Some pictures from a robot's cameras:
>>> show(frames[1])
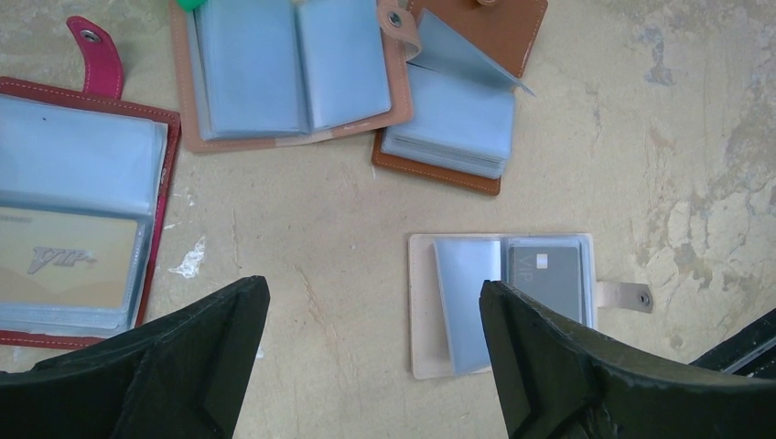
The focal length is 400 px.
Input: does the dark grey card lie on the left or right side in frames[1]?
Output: right
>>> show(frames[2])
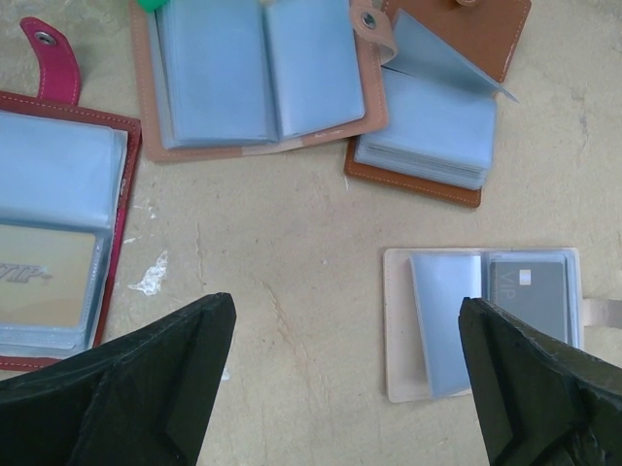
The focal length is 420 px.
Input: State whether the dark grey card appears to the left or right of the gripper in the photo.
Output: right
